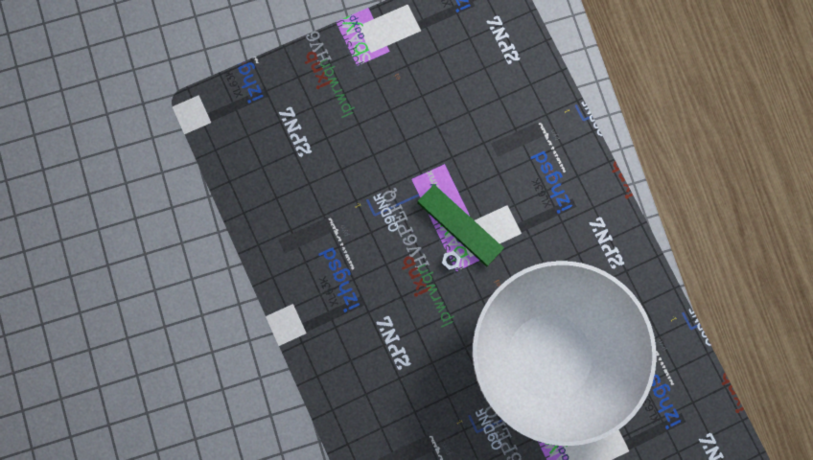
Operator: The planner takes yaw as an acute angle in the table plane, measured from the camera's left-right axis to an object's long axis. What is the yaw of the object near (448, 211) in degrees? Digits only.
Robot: 43
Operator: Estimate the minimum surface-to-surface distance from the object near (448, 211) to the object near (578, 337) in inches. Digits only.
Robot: 1.7
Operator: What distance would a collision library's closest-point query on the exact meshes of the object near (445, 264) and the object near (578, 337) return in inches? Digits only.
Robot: 2.3
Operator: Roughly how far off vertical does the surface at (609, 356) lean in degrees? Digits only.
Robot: 41
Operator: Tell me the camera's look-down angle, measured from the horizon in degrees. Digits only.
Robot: 80
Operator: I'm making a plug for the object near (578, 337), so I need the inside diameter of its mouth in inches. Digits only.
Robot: 6.1
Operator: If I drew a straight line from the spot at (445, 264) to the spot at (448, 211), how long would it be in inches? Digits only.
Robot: 2.0
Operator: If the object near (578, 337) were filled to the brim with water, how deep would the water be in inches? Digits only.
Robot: 3.1
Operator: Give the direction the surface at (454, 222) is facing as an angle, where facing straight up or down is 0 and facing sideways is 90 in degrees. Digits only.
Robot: 0
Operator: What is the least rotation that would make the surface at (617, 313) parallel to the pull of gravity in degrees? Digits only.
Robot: 24
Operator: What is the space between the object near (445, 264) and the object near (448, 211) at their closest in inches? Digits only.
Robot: 0.5
